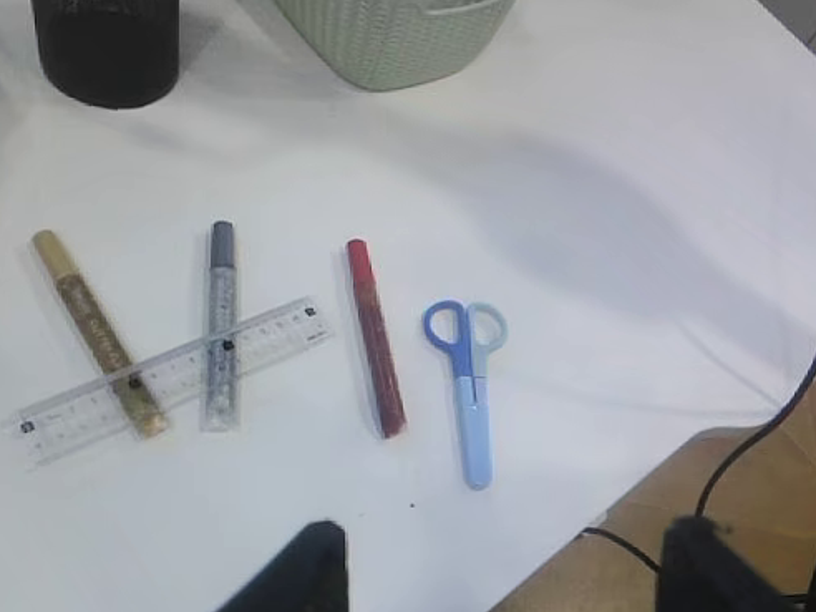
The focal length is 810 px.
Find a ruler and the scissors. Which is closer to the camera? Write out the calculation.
Ruler: pixel (60, 425), depth ≈ 39.6 cm
Scissors: pixel (468, 354), depth ≈ 49.0 cm
Comparison: 39.6 < 49.0
Closer to the camera: ruler
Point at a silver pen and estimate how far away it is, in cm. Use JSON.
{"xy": [221, 359], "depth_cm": 43.0}
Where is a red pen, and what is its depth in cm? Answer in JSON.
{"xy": [374, 325], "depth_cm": 47.2}
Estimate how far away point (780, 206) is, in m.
0.673
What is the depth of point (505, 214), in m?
0.567
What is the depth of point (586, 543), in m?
1.350
